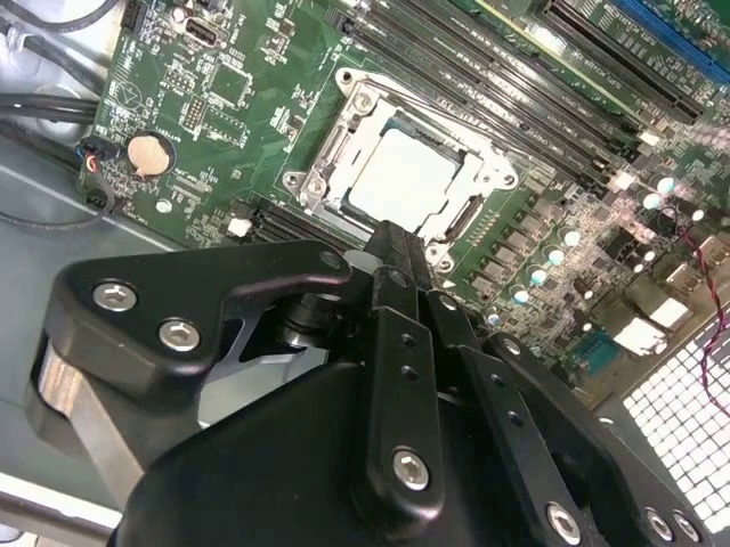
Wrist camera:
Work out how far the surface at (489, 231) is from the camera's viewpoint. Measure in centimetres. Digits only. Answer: 24.3
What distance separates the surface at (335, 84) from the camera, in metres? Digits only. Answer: 0.210
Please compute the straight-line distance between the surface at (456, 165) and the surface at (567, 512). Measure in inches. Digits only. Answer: 6.9
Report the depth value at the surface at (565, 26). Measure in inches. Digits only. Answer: 7.5
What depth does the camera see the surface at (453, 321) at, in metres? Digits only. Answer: 0.117
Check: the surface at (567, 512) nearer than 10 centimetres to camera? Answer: Yes
